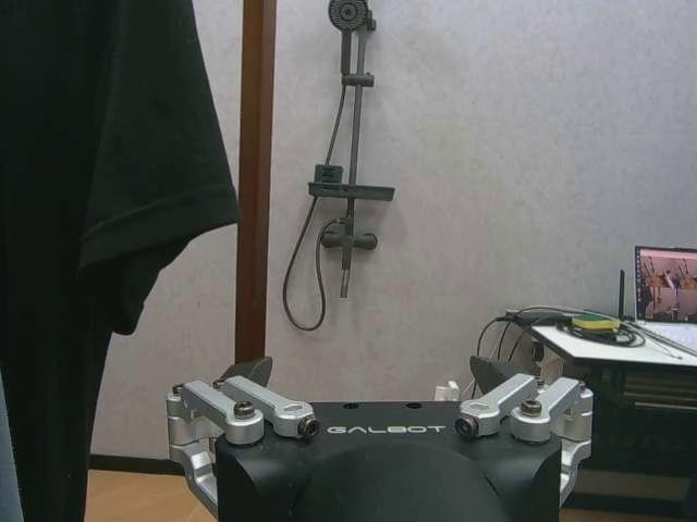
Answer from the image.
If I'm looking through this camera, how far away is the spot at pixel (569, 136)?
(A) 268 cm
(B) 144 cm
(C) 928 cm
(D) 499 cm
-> (B)
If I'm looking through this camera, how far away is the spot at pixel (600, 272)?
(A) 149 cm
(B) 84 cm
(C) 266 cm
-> (A)
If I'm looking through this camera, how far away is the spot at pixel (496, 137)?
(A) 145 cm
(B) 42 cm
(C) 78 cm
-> (A)
